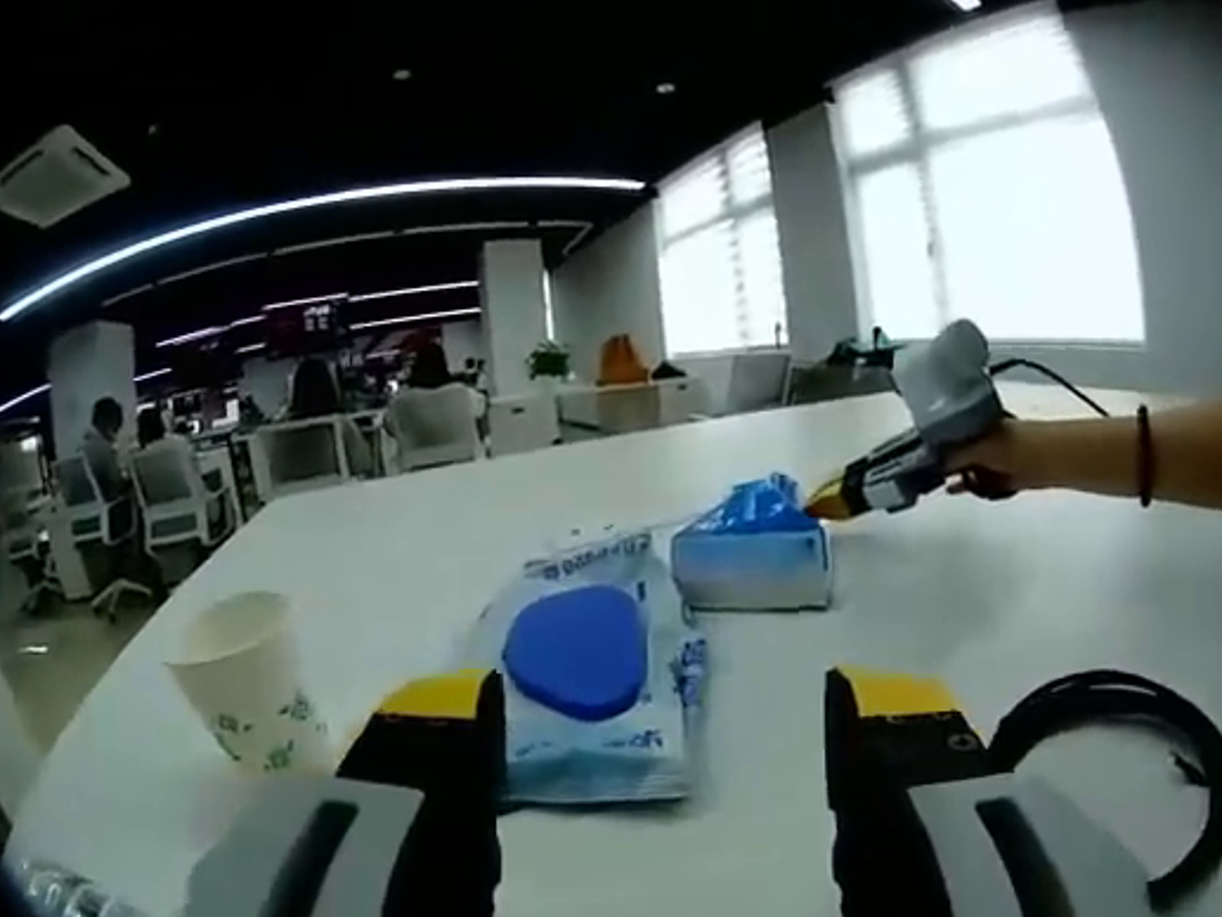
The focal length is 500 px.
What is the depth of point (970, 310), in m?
2.200
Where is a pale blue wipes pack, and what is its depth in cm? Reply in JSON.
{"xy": [603, 674], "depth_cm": 22.8}
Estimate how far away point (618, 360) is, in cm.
352.3
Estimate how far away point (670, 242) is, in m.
4.479
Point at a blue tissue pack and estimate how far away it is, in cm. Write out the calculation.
Location: (757, 551)
Opposite edges: (672, 541), (828, 541)
Apparent size = 828 − 672 = 156 px
True size ≈ 10.1 cm
Depth = focal length × true size ÷ apparent size = 500 × 10.1 ÷ 156 = 32.4 cm
